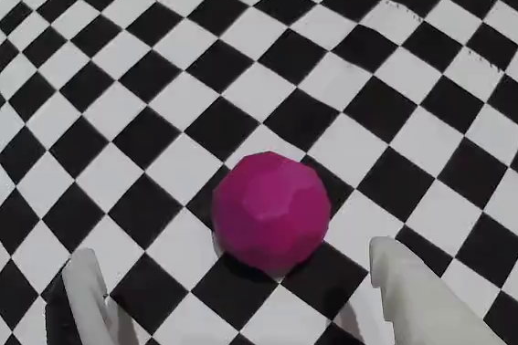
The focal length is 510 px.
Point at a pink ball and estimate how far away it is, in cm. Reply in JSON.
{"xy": [270, 206], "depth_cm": 12.9}
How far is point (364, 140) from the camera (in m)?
0.174
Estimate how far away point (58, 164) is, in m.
0.163
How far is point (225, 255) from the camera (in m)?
0.154
